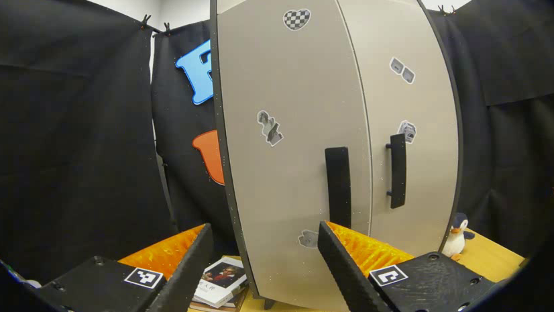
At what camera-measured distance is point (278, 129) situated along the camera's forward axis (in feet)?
1.060

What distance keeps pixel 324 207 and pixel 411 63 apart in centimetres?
30.2

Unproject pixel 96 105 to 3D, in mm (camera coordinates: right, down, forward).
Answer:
(-662, -187, 556)

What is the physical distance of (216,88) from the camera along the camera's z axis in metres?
0.364

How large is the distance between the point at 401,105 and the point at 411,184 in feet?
0.476

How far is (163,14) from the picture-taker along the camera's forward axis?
3.652 feet

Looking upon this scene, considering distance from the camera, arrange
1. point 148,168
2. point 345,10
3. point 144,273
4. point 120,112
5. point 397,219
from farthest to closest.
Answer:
point 148,168, point 120,112, point 397,219, point 345,10, point 144,273

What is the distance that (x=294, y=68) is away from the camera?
0.293m

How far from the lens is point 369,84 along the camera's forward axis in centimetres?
27.1

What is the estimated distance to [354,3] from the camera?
253 mm

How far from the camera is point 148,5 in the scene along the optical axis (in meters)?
0.988

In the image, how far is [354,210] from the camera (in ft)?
0.977

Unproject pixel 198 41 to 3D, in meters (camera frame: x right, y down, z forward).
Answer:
(-0.375, -0.619, 0.842)

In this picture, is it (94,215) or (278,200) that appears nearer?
(278,200)

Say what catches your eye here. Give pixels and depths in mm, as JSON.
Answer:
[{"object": "cabinet", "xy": [305, 88], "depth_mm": 293}]

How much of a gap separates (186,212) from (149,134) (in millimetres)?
458

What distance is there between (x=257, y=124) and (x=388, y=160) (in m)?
0.213

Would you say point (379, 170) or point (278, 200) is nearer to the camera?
point (379, 170)
